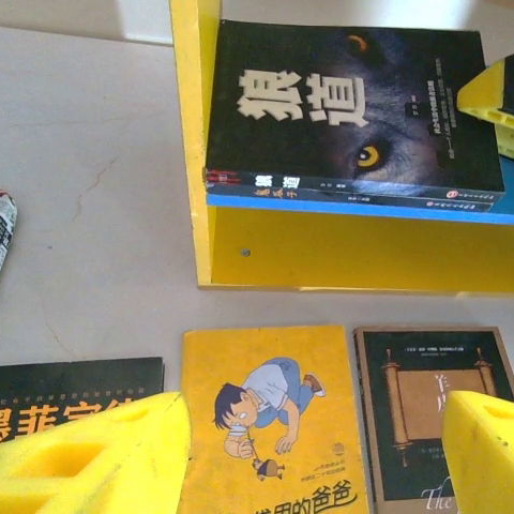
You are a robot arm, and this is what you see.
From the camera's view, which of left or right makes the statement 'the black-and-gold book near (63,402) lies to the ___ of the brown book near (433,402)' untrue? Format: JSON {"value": "right"}
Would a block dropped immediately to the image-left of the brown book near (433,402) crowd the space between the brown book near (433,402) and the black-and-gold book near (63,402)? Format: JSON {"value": "yes"}
